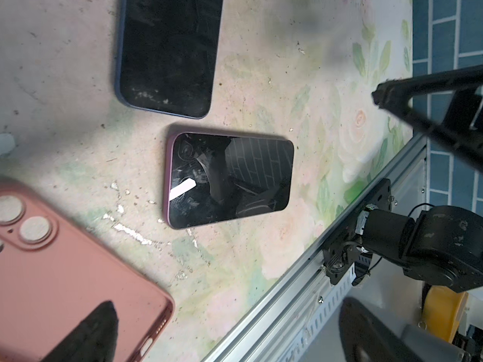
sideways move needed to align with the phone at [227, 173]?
0.3 centimeters right.
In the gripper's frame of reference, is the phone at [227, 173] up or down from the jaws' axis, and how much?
2.2 centimeters down.
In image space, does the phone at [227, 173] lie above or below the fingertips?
Above.
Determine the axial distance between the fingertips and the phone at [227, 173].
About 13.6 centimeters.
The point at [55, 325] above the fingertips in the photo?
No.
